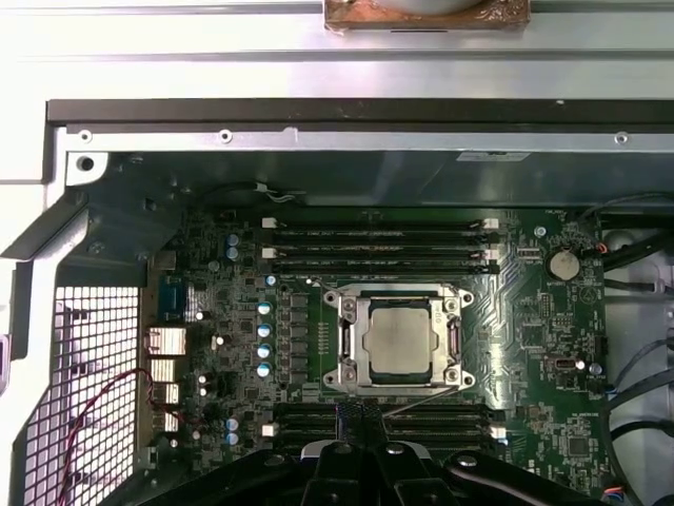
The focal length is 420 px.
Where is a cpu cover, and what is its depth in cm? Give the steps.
Position in the image: (405, 307)
Edge pixels: (338, 339), (460, 339)
Size in the image = 460 - 338 = 122 px
Real size ≈ 8.2 cm
Depth = focal length · real size / size in the image = 420 · 8.2 / 122 = 28.2 cm
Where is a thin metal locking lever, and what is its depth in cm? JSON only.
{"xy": [423, 400], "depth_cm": 27.9}
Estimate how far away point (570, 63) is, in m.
0.291
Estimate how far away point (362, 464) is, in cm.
10.3
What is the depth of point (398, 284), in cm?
28.8
